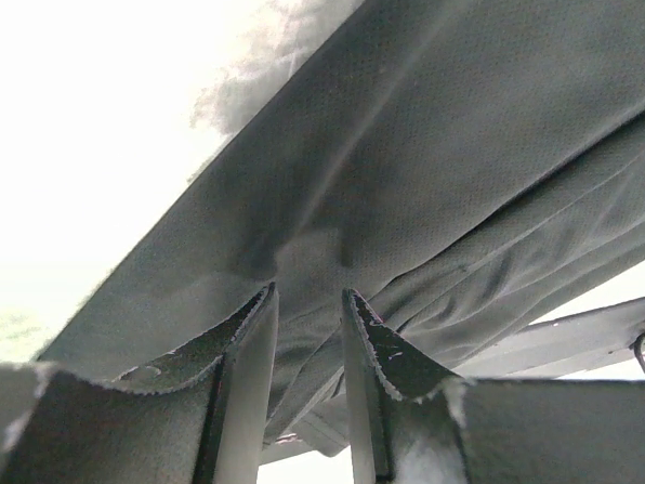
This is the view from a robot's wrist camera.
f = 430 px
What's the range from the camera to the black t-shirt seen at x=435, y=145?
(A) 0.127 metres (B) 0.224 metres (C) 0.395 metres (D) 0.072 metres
(A)

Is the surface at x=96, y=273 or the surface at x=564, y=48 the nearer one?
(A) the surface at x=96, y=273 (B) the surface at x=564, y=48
(B)

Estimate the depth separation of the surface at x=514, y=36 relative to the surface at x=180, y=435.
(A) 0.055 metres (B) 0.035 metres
(A)

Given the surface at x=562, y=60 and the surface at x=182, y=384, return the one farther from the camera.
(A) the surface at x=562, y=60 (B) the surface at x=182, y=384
(A)

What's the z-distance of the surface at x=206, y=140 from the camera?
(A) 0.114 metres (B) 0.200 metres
(A)

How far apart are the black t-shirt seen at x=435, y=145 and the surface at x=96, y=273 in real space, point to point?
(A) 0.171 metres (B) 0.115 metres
(B)

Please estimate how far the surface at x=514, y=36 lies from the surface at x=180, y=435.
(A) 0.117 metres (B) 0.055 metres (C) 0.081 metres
(A)

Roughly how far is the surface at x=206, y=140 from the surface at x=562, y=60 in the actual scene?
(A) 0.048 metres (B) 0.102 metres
(B)

